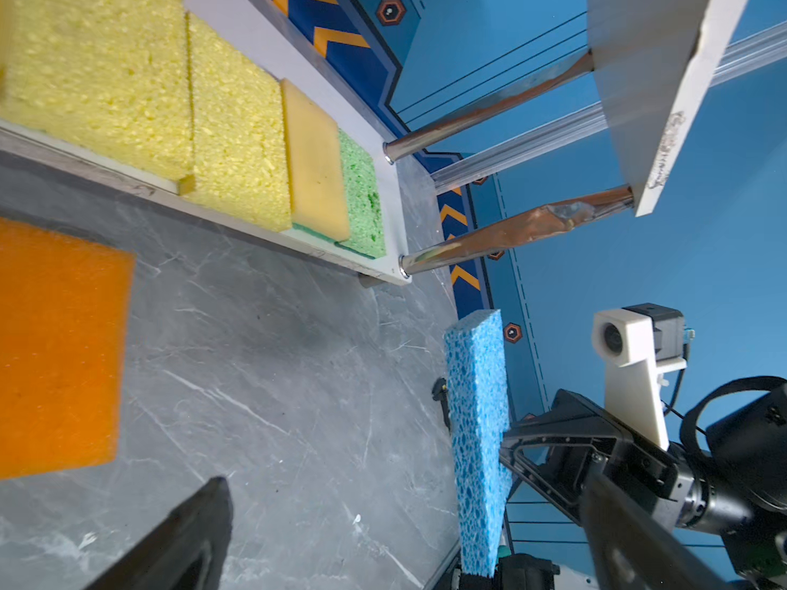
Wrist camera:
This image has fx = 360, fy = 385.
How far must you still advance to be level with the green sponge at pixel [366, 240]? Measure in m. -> Roughly 0.284 m ahead of the tips.
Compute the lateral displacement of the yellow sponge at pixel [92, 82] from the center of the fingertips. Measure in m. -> 0.147 m left, approximately.
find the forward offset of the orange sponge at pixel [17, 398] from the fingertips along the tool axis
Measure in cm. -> 7.0 cm along the approach axis.
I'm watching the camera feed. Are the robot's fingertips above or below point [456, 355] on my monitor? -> In the picture, the robot's fingertips are below point [456, 355].
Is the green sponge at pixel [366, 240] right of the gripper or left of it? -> I'd say left.
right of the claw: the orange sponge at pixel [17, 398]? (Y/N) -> N
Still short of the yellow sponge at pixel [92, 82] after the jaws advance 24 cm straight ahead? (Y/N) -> N
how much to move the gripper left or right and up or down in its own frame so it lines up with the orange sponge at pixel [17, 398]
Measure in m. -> Go 0.181 m left and 0.029 m down.
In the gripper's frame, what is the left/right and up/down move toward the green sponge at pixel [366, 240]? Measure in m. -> It's 0.038 m left and 0.031 m down.
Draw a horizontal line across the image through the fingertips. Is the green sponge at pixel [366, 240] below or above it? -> In the image, the green sponge at pixel [366, 240] is above the fingertips.
